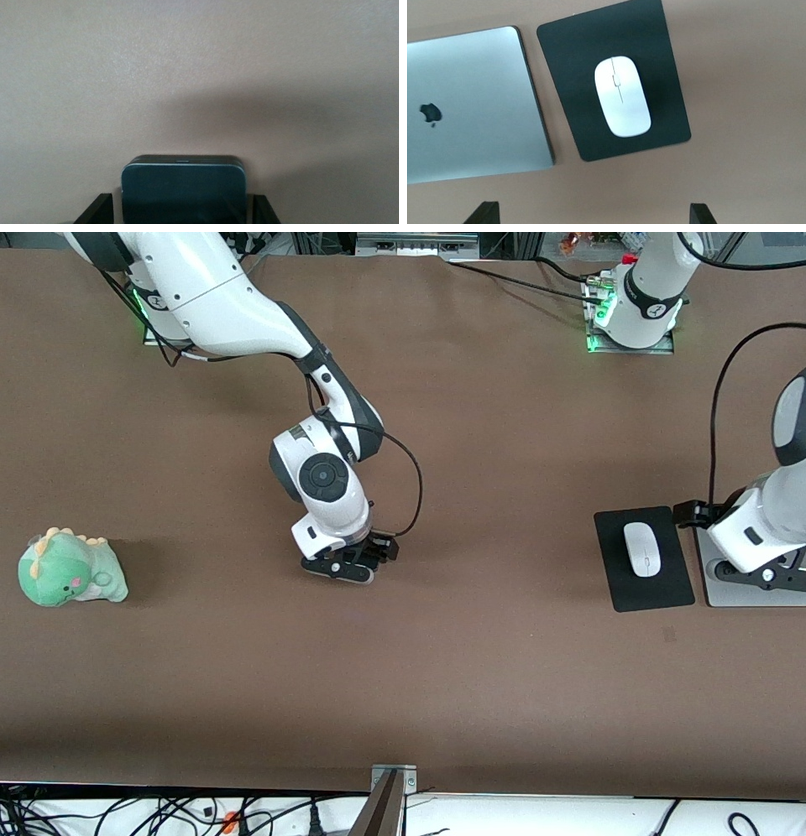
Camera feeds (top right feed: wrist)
> In the wrist view, how should the gripper be shifted to sit in line with the closed silver laptop at (439,106) in mm? A rough figure will do. Reply in plain English.
Approximately 236 millimeters to the left and 13 millimeters up.
> Advance the TCP 500 millimeters along its approach direction: would it remain short of the closed silver laptop at (439,106)?
no
